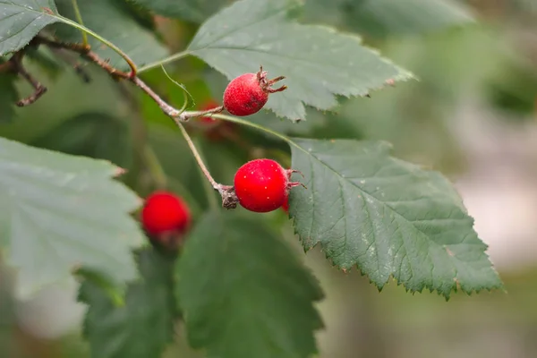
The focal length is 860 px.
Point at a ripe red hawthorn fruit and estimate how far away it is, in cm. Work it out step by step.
Position in the image: (262, 185)
Edges: (234, 190), (299, 183)
Size in pixels = √((299 − 234)² + (190 − 183)²) = 65 px
Real size ≈ 1.5 cm
Depth = focal length × real size ÷ size in pixels = 860 × 1.5 ÷ 65 = 19.8 cm
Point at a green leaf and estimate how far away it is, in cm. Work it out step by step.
Position in the image: (386, 217)
Edges: (293, 164), (500, 284)
Size in pixels = √((500 − 293)² + (284 − 164)²) = 239 px
Real size ≈ 5.9 cm
Depth = focal length × real size ÷ size in pixels = 860 × 5.9 ÷ 239 = 21.2 cm
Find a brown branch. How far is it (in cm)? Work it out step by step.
Position in the image: (162, 104)
Edges: (38, 36), (237, 199)
Size in pixels = √((237 − 38)² + (199 − 36)²) = 257 px
Real size ≈ 6.3 cm
Depth = focal length × real size ÷ size in pixels = 860 × 6.3 ÷ 257 = 21.1 cm
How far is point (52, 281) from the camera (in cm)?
16.2
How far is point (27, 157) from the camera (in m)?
0.18
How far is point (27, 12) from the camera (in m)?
0.20
